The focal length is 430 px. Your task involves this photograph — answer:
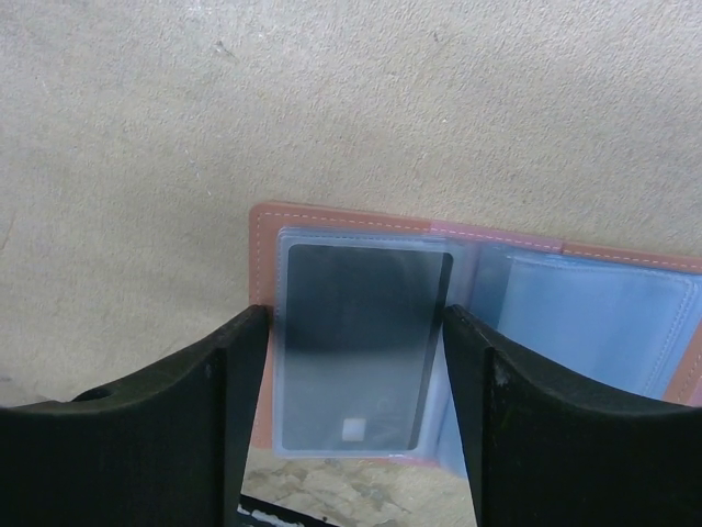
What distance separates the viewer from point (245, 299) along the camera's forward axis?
6.28 inches

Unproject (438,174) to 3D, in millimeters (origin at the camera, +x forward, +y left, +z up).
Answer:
(134, -25, 30)

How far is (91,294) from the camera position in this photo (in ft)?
0.55

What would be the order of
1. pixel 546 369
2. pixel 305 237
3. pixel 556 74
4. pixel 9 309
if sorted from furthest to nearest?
1. pixel 9 309
2. pixel 305 237
3. pixel 556 74
4. pixel 546 369

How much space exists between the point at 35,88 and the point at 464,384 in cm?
16.2

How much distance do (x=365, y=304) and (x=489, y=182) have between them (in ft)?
0.19

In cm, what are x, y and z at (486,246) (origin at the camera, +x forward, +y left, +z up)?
(14.1, -4.2, 0.7)

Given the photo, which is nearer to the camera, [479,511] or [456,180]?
[479,511]

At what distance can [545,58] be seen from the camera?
119 millimetres

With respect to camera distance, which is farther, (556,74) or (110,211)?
(110,211)

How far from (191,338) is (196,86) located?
0.09 meters

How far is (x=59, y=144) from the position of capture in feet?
0.47

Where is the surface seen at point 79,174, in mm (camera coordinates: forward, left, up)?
(147, 96, 33)

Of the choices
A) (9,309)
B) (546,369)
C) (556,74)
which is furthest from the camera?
(9,309)

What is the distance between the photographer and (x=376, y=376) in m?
0.16

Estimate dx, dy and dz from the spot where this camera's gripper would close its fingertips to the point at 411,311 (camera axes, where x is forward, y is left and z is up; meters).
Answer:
(0.002, -0.020, 0.001)

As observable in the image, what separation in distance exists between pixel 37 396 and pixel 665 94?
26.5 cm

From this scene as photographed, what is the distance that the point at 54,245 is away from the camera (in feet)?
0.52

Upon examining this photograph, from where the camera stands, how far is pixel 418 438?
0.579 feet

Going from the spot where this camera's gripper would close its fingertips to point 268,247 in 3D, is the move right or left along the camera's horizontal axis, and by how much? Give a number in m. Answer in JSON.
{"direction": "left", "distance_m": 0.030}

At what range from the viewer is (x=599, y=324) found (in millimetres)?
148

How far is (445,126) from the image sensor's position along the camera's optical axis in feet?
0.42

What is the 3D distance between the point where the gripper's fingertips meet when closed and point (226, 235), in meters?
0.05

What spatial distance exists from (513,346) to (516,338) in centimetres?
5.0

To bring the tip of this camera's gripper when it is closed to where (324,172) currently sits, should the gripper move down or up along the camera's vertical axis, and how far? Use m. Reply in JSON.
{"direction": "up", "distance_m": 0.047}

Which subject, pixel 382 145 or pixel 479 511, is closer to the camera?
pixel 479 511
